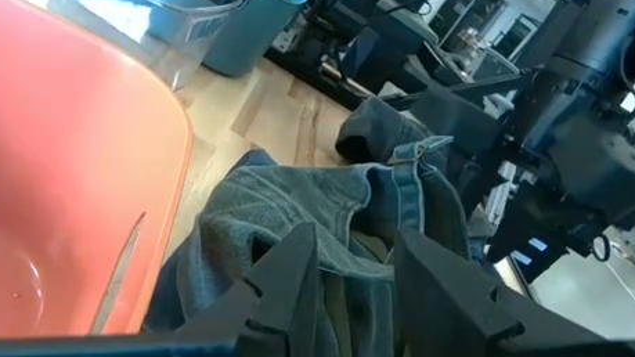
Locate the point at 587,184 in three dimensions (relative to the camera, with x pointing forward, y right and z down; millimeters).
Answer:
(281, 171, 4)

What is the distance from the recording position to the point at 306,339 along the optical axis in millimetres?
80

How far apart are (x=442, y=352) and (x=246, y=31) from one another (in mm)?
470

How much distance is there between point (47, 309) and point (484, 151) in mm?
281

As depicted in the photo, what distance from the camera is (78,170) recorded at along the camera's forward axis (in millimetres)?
209

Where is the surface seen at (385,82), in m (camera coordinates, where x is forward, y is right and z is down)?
(1.019, 0.155, -0.220)

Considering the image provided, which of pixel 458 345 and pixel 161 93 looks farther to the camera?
pixel 161 93

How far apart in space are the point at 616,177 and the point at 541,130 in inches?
2.17

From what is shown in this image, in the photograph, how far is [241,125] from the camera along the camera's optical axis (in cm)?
47.1

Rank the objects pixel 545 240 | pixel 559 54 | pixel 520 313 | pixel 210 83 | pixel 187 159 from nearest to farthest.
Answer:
pixel 520 313
pixel 187 159
pixel 559 54
pixel 210 83
pixel 545 240

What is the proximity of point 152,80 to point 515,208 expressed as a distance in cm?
28.2

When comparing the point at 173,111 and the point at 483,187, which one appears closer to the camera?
the point at 173,111

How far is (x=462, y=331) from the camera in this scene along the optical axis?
2.73 inches

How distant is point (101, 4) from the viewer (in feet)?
1.12

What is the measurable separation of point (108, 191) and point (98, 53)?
0.202 feet

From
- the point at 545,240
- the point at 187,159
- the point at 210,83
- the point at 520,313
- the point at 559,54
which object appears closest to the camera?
the point at 520,313

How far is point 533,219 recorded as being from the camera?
0.34m

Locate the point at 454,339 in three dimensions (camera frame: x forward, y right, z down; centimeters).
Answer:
(7.2, 2.2, 2.6)

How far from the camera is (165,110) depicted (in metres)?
0.19

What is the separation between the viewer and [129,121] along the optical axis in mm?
196

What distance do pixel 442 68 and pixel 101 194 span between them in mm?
915

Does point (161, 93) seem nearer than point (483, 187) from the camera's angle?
Yes

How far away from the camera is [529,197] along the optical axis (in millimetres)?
340
